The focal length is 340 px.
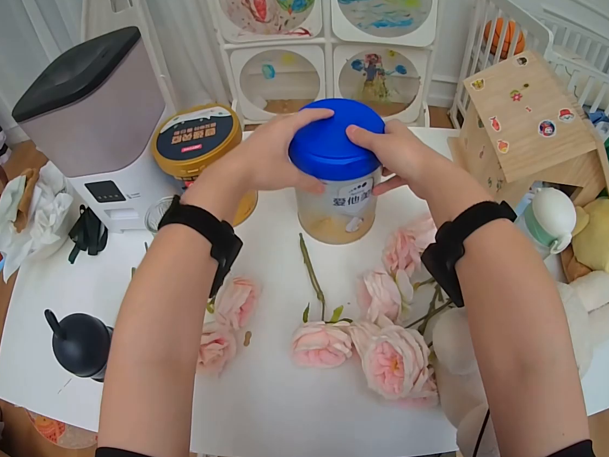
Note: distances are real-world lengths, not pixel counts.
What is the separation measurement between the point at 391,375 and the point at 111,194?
475 mm

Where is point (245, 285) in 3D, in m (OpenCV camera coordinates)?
(-0.078, 0.076, 0.435)

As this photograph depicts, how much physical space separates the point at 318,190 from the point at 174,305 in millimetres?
231

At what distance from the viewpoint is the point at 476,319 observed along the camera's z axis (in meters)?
0.235

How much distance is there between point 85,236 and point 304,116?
0.468 meters

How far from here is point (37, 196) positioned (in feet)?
1.551

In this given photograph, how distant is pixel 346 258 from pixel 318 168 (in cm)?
17.5

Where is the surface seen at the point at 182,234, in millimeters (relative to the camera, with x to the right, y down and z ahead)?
(-96, 3, 250)

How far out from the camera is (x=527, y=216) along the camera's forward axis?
1.176 feet

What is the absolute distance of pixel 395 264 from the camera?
0.458m

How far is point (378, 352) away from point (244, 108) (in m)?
1.625

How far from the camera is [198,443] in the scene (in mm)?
367

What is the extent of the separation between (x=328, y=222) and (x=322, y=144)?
13.1cm

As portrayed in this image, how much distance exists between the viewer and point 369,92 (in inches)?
61.71

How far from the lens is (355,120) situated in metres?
0.403

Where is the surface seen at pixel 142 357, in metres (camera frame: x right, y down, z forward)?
(-0.113, 0.087, 0.200)

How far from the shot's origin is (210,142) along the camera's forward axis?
425 mm

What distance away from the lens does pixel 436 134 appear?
0.672m
